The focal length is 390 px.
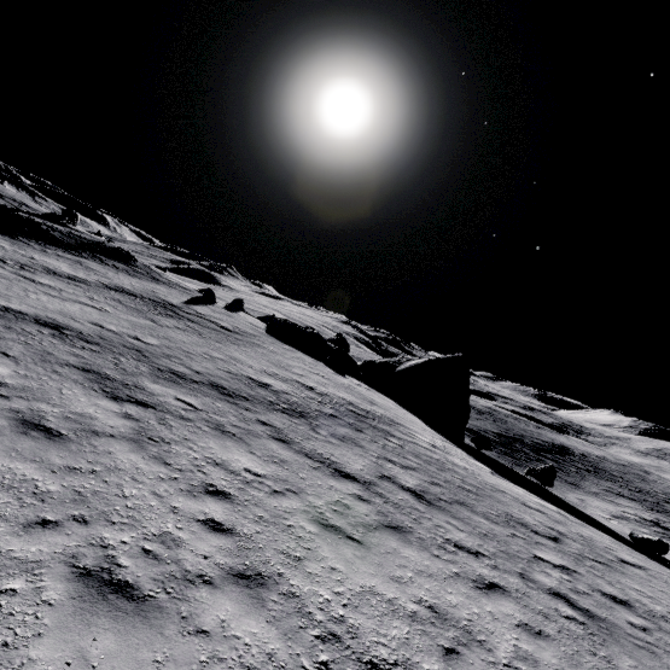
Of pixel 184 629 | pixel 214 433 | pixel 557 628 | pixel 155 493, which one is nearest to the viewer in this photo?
pixel 184 629

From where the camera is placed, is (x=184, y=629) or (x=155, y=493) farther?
(x=155, y=493)

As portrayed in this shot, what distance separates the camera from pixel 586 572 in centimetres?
984

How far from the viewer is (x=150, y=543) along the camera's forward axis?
525cm

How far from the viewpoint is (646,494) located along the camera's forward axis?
177 ft

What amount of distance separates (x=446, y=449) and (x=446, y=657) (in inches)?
579

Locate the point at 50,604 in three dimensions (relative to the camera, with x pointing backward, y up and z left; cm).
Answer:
(-390, -282, 297)

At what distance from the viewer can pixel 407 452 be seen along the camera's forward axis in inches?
590

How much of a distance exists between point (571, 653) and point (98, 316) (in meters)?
19.5

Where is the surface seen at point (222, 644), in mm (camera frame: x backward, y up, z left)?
(-4166, -3489, 1260)

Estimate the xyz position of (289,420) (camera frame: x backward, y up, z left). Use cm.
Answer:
(-1310, -300, 157)

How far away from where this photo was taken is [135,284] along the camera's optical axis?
31841 mm

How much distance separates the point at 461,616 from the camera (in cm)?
624

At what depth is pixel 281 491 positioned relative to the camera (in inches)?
319

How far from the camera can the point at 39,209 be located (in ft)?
193

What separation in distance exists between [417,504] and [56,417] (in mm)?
8664

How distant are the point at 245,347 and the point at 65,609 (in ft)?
66.2

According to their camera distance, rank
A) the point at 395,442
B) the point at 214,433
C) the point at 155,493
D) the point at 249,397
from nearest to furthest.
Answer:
the point at 155,493 < the point at 214,433 < the point at 249,397 < the point at 395,442

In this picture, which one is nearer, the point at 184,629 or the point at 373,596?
the point at 184,629

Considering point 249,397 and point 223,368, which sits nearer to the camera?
point 249,397

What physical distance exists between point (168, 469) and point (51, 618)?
358cm

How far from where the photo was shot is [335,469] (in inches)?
411

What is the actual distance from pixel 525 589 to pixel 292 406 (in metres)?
9.52
